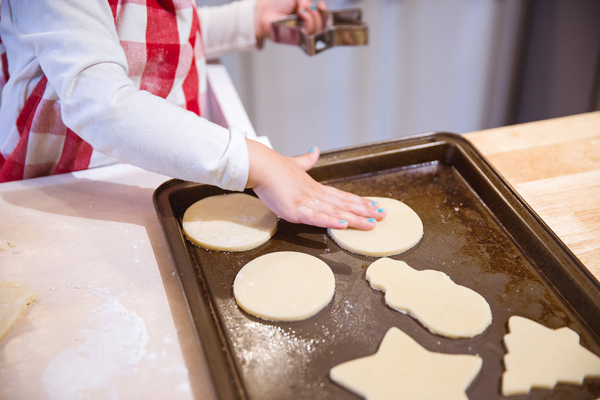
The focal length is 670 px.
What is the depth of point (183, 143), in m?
0.472
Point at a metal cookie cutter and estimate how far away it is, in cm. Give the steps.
Position in the image: (328, 36)
Endpoints: (270, 35), (368, 27)
Size in the image = sqrt((368 - 270)**2 + (35 - 27)**2) = 98 px
True size ~ 9.5 cm
Distance from the camera = focal length * true size / size in the image = 670 * 9.5 / 98 = 64.9 cm
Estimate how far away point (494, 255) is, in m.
0.497
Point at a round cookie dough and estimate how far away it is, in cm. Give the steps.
Position in the image: (284, 286)
Endpoints: (233, 289), (334, 282)
Size in the image = sqrt((334 - 233)**2 + (289 - 282)**2) = 101 px
True size ~ 7.1 cm
Distance from the camera = focal length * true size / size in the image = 670 * 7.1 / 101 = 47.1 cm
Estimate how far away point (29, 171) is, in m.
0.569
